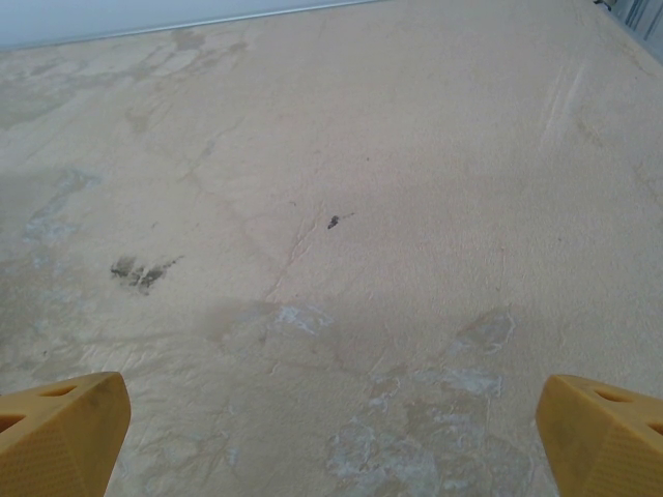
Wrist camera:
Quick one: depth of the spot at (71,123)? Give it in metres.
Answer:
0.288 metres, roughly.
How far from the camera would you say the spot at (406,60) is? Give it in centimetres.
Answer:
29.6 centimetres.
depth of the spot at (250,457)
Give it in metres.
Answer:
Somewhere near 0.144 metres.
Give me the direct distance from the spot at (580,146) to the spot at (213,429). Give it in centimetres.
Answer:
Looks like 23.2 centimetres.
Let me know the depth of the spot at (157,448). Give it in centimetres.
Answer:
The camera is 14.9 centimetres from the spot at (157,448).
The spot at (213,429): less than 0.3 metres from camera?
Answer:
yes
